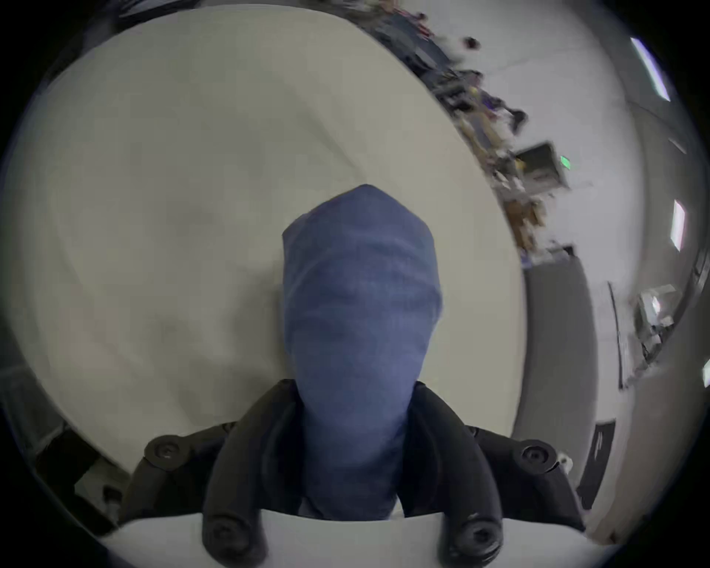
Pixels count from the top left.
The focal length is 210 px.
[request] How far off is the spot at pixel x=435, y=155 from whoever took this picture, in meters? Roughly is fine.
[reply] 0.47
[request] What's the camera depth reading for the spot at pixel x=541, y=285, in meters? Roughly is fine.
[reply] 1.10
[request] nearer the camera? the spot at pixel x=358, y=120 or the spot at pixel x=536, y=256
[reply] spot at pixel x=358, y=120
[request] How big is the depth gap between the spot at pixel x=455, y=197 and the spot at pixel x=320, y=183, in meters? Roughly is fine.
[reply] 0.25
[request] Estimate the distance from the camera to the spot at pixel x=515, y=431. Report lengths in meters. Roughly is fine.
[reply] 0.74
